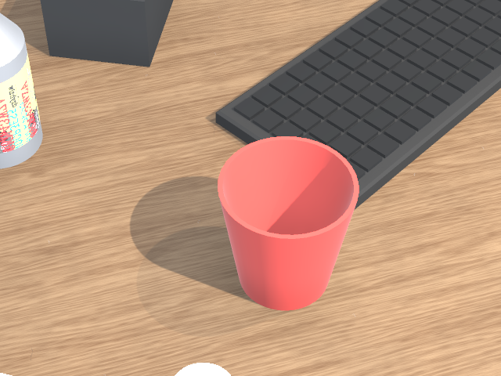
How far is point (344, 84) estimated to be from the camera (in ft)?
2.561

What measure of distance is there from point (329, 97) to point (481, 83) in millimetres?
117

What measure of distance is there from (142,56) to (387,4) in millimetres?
205

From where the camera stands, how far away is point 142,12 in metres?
0.780

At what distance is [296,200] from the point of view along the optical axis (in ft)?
2.199

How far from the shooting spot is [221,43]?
840 mm

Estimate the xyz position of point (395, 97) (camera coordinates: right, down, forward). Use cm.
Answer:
(10.8, -6.7, 77.1)

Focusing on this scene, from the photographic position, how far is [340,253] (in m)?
0.689

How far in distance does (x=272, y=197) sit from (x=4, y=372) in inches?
7.77

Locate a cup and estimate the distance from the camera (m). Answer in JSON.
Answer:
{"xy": [286, 204], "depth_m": 0.674}

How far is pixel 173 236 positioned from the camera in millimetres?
698

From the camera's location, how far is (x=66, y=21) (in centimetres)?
79.8

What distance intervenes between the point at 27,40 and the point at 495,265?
41.2 cm

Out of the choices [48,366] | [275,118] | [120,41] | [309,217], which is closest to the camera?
[48,366]

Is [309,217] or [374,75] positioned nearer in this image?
[309,217]

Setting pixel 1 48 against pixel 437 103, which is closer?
pixel 1 48

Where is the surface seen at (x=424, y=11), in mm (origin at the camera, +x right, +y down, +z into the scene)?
(141, -143, 843)

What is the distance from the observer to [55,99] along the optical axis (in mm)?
791
